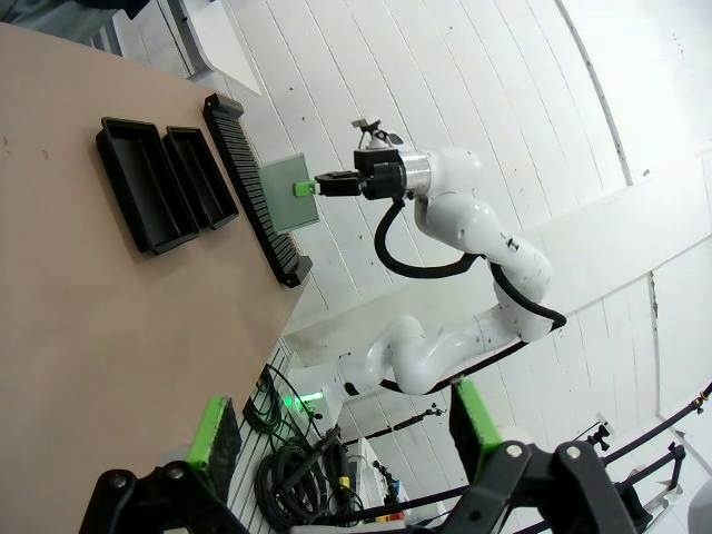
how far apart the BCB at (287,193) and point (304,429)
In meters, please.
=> 0.659 m
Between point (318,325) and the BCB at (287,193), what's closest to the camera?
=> The BCB at (287,193)
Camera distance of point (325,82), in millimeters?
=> 1932 mm
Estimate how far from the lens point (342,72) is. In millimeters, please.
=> 1912 mm
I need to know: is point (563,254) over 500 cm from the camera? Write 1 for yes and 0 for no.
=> 0
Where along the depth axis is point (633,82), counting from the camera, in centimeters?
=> 173.3 cm
